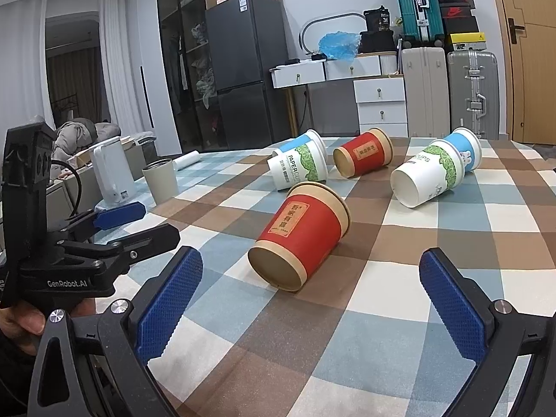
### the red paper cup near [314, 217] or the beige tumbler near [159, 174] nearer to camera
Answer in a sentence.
Comparing how far the red paper cup near [314, 217] and the beige tumbler near [159, 174] are from the camera, the nearer is the red paper cup.

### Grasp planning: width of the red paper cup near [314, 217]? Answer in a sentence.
The span of the red paper cup near [314, 217] from edge to edge is 6.0 cm.

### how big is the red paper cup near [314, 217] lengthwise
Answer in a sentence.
In real life, the red paper cup near [314, 217] is about 10.3 cm long.

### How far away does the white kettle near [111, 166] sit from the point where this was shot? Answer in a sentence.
Seen from the camera, the white kettle near [111, 166] lies at a depth of 72.1 cm.

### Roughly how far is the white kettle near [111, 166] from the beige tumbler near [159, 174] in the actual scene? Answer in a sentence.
Measured point to point, the white kettle near [111, 166] and the beige tumbler near [159, 174] are 33.3 cm apart.

